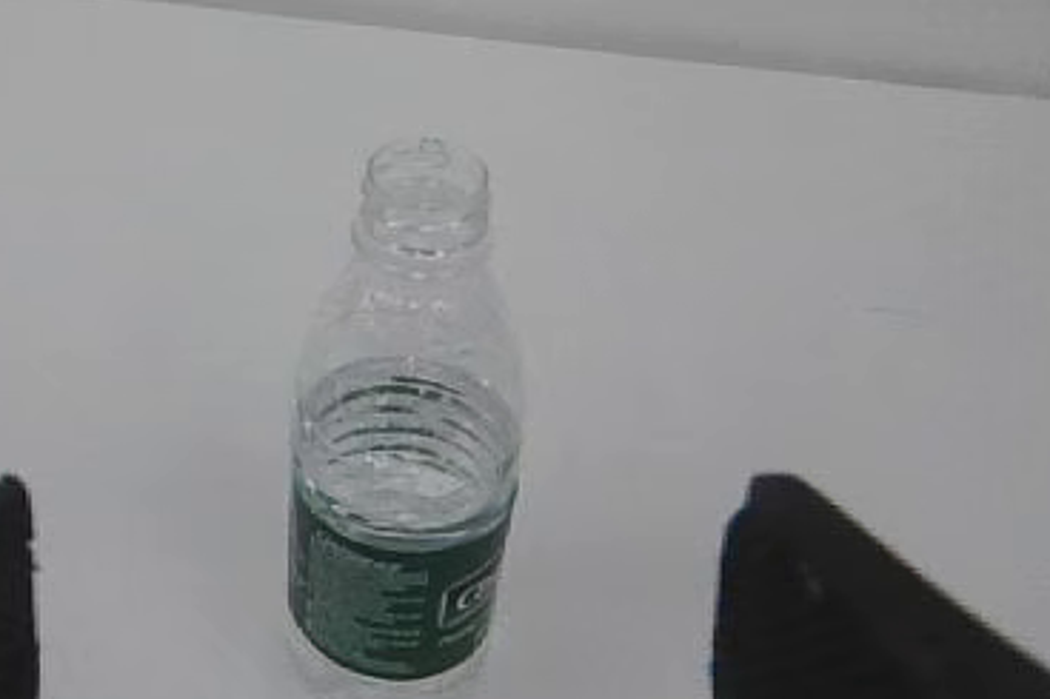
Find the true width of the bottle. In mm, please. Leave out the unit. 58
what is distance of the bottle to the camera
In mm, please. Leave out the unit. 358
